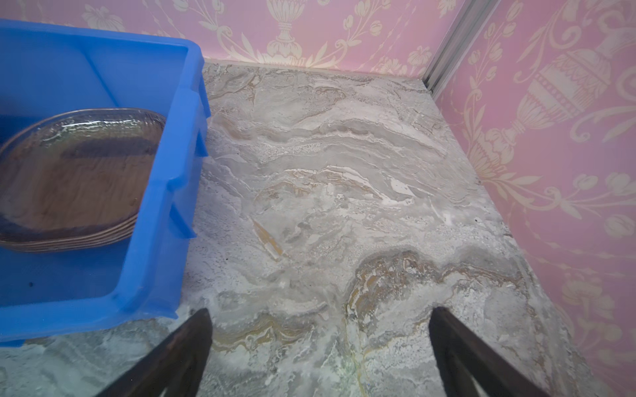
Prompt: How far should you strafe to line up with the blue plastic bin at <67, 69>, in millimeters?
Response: From here, 253 mm left.

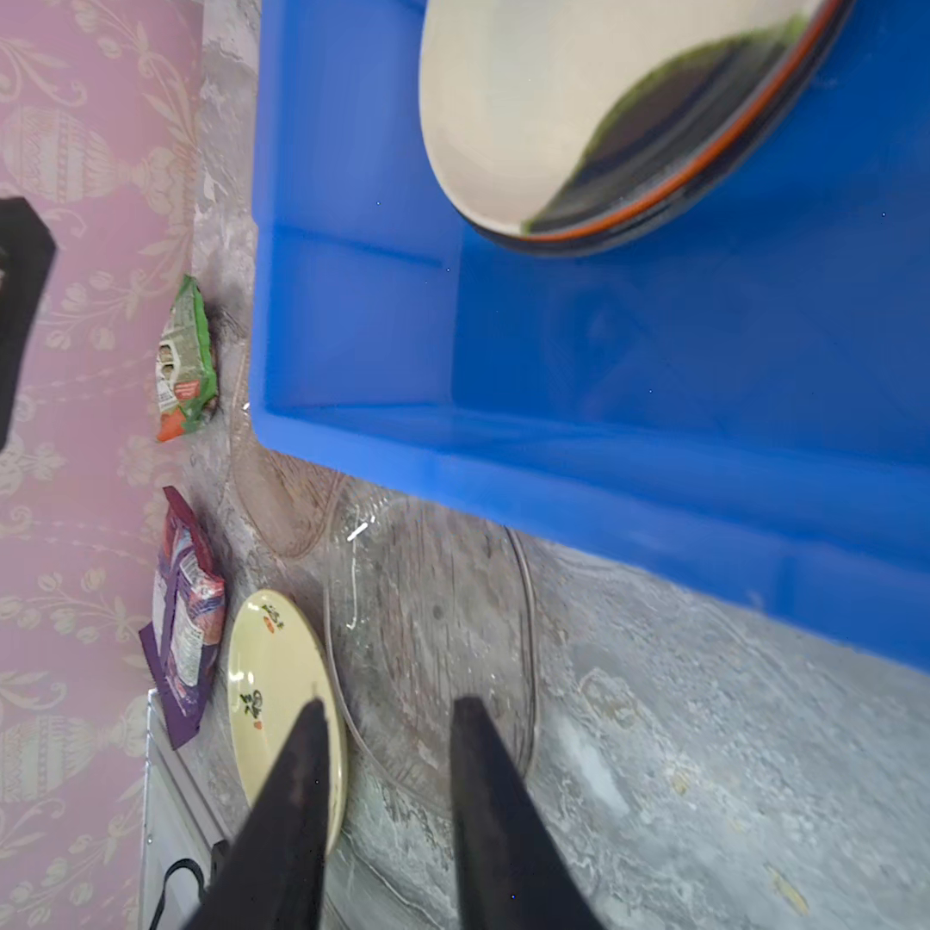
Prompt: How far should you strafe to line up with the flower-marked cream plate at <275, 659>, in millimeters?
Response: From here, 73 mm left.

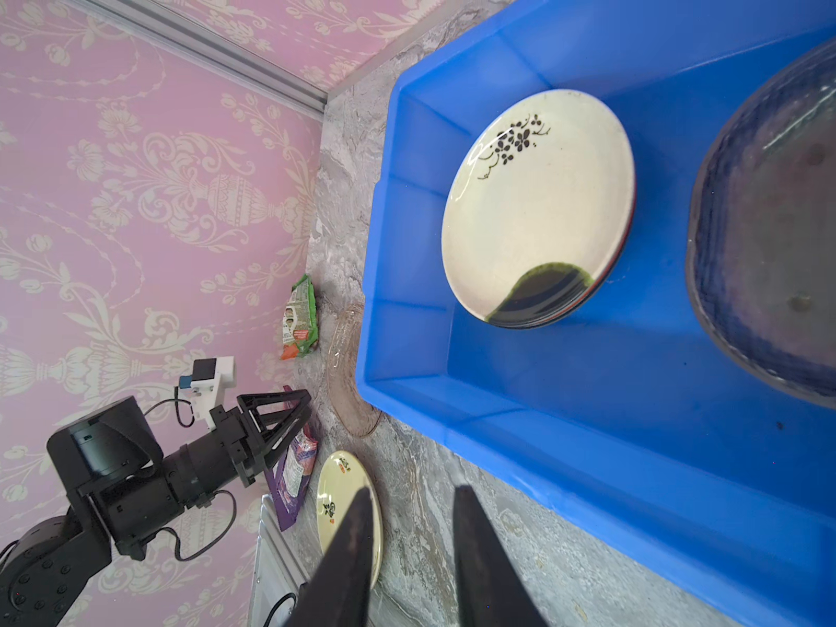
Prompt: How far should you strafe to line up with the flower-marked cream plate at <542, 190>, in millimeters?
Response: From here, 96 mm right.

